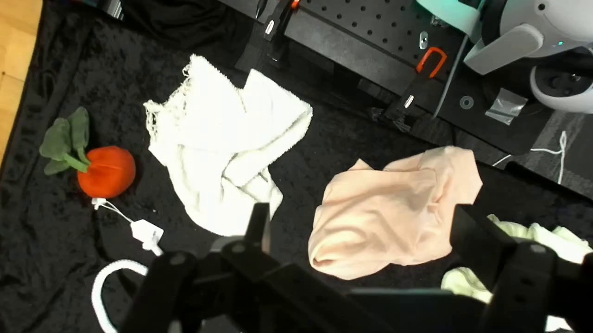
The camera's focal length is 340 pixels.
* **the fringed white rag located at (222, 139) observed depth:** 50.0 centimetres
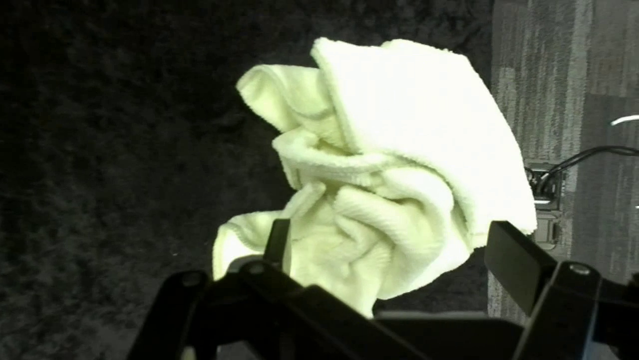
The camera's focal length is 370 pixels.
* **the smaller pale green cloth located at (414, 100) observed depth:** 19.4 centimetres
